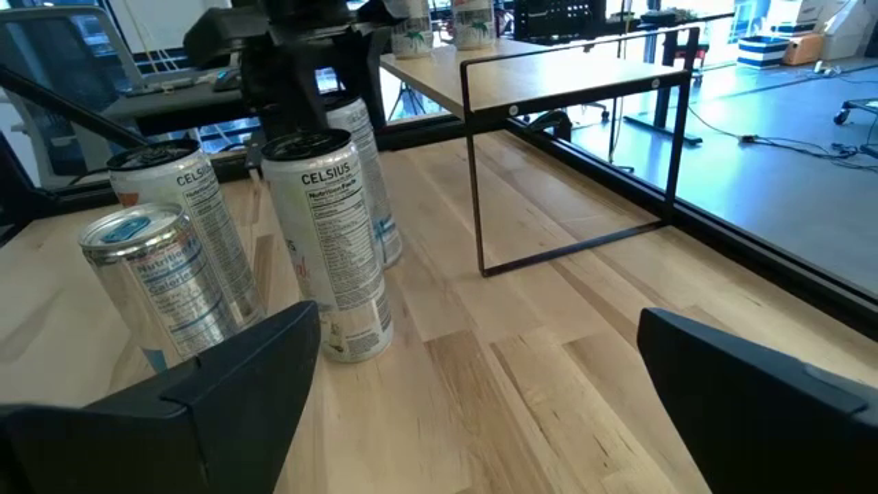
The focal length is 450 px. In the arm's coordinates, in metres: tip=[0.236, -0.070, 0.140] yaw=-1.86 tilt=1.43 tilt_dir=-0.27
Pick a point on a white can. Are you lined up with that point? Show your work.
White can: at (346, 107)
Going straight down, the gripper lands: below the image
Error right in the image ≈ -0.087 m
Error up in the image ≈ 0.255 m
Image right, in the arm's axes = (cos(yaw), sin(yaw)) = (cos(-1.86), sin(-1.86)) = (-0.285, -0.958)
Image up, in the arm's axes = (-sin(yaw), cos(yaw)) = (0.958, -0.285)
Move = error right × image right + error up × image up = -0.087 × (-0.285, -0.958) + 0.255 × (0.958, -0.285) = (0.269, 0.011) m
New position = tip + move = (0.236, -0.070) + (0.269, 0.011) = (0.505, -0.059) m
Length of the move = √(0.269² + 0.011²) = 0.269 m
Lined up (within 0.02 m)? 0.269 ≥ 0.02, so no
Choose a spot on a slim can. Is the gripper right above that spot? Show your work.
Slim can: at (159, 172)
Going straight down, the gripper lands: below the image
Error right in the image ≈ -0.183 m
Error up in the image ≈ 0.164 m
Image right, in the arm's axes = (cos(yaw), sin(yaw)) = (cos(-1.86), sin(-1.86)) = (-0.285, -0.958)
Image up, in the arm's axes = (-sin(yaw), cos(yaw)) = (0.958, -0.285)
Move = error right × image right + error up × image up = -0.183 × (-0.285, -0.958) + 0.164 × (0.958, -0.285) = (0.209, 0.129) m
New position = tip + move = (0.236, -0.070) + (0.209, 0.129) = (0.445, 0.059) m
Length of the move = √(0.209² + 0.129²) = 0.246 m
Lined up (within 0.02 m)? 0.246 ≥ 0.02, so no
